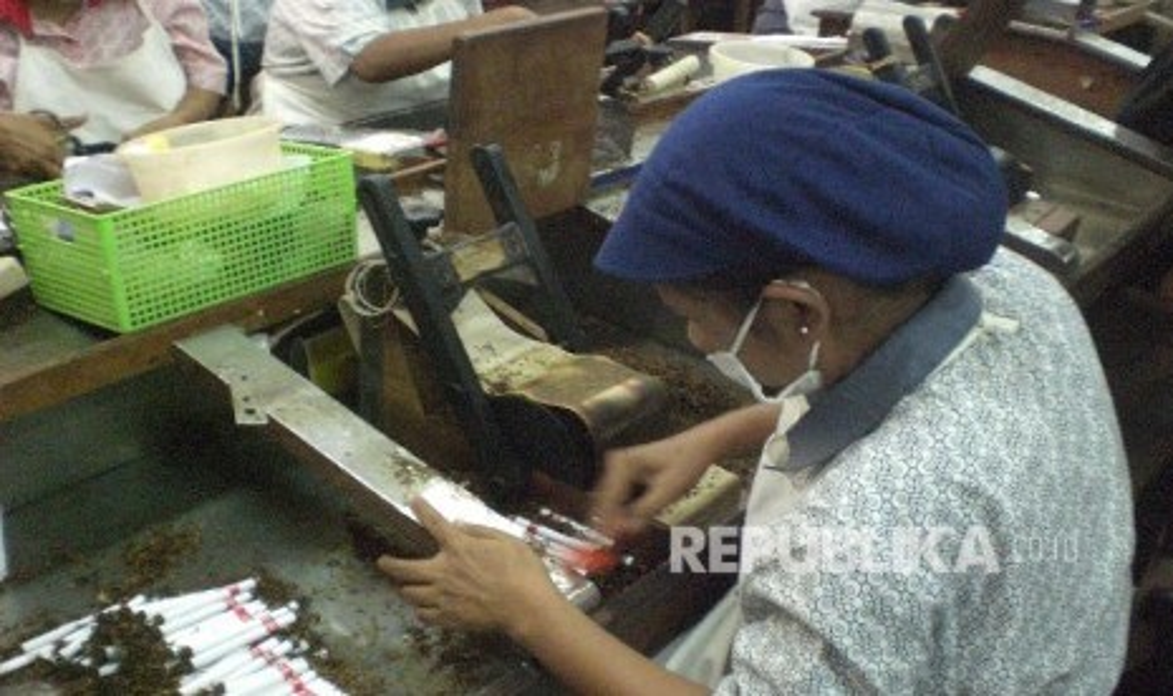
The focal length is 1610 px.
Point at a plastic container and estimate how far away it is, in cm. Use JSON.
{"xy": [203, 157], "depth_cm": 146.5}
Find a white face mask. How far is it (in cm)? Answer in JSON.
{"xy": [750, 382], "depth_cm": 131.5}
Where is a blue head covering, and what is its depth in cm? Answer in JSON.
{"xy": [808, 187], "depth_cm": 110.8}
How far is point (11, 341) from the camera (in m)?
1.488
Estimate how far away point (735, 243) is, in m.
1.137
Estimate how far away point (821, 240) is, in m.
1.114
